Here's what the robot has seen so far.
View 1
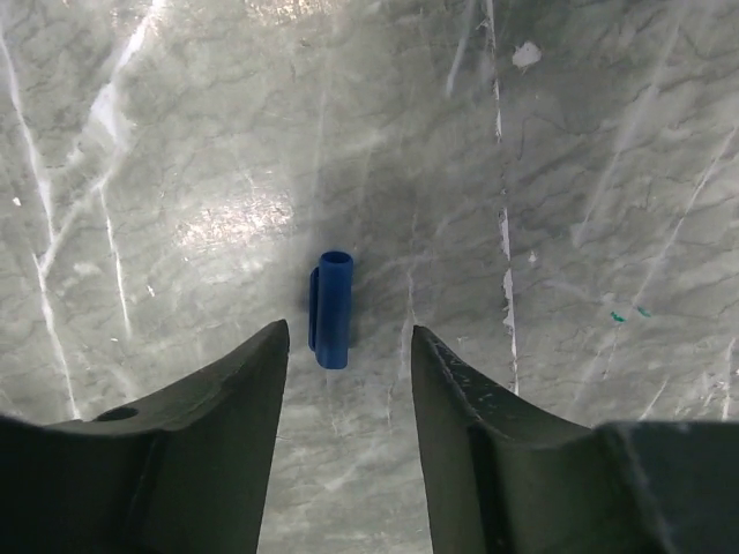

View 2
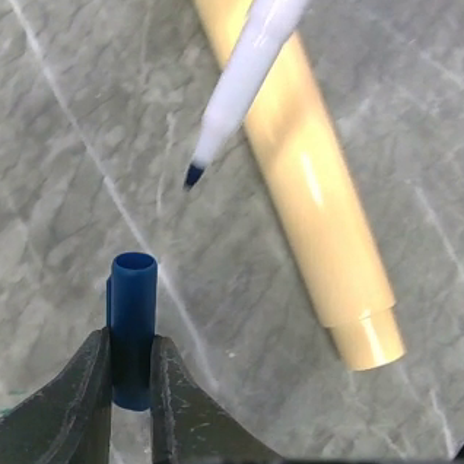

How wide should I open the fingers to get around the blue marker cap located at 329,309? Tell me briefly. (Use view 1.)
Approximately 15 millimetres.
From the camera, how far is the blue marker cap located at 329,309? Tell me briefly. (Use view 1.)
Close to 150 millimetres.
